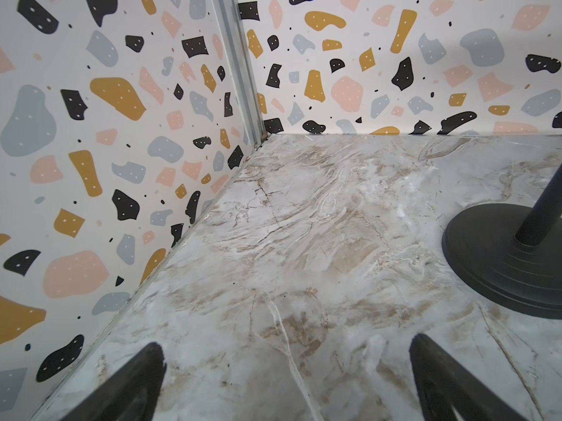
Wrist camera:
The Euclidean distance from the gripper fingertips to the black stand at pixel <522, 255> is 23.2cm.
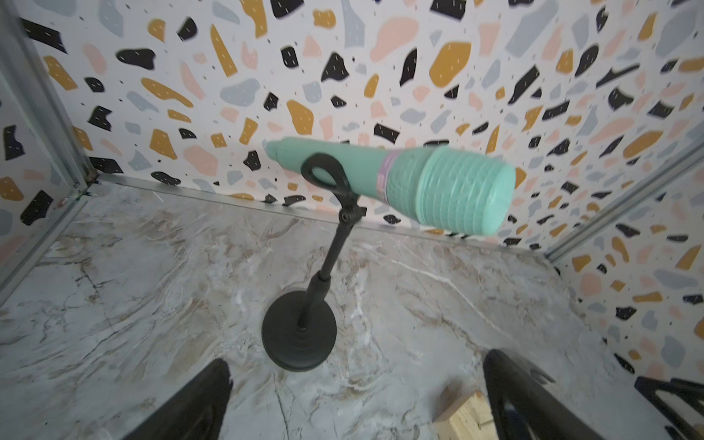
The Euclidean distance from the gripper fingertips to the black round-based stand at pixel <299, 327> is 29.3cm.
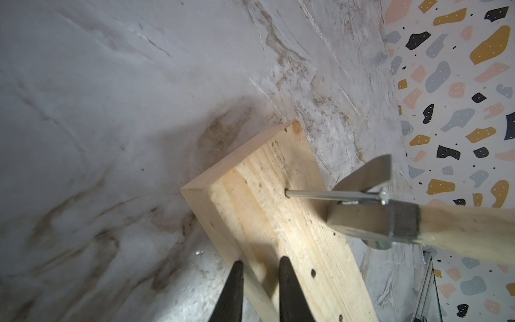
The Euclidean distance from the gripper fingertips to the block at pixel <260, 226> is 2.4cm.
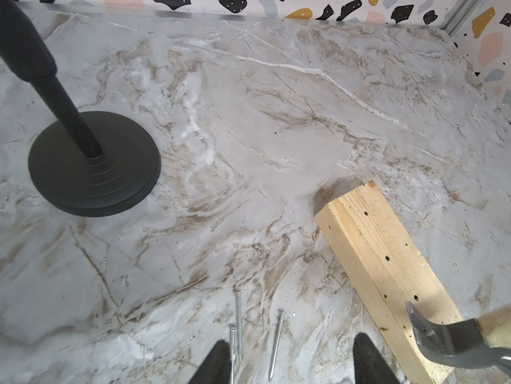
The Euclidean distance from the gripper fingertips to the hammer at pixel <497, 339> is 16.8cm.
